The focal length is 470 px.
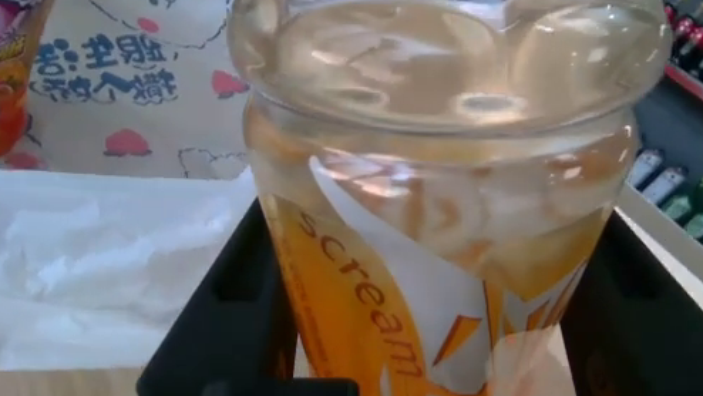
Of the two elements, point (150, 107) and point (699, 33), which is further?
point (699, 33)

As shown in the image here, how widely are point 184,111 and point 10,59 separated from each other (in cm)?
11.3

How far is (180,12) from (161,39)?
0.117 feet

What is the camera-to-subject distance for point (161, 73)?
359 mm

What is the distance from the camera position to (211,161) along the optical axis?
13.91 inches

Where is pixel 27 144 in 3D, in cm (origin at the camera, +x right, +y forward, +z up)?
(-20.2, 30.7, 3.4)

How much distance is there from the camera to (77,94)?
0.34m

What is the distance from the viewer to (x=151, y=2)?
30.6 cm

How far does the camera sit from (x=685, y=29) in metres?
1.47

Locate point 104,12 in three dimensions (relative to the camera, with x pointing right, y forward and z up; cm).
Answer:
(-16.4, 31.8, 12.4)

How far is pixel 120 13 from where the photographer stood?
1.043 feet

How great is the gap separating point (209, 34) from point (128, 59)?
7.6 cm

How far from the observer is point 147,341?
0.17 meters

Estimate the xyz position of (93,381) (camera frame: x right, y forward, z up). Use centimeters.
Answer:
(-11.6, 22.4, -8.3)

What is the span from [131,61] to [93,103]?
1.61 inches

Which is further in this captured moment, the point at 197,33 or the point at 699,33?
the point at 699,33

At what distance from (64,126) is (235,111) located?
111 mm

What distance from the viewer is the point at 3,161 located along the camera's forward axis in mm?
289

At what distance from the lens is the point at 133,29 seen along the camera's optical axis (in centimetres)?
32.7

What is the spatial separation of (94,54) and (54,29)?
0.091 feet
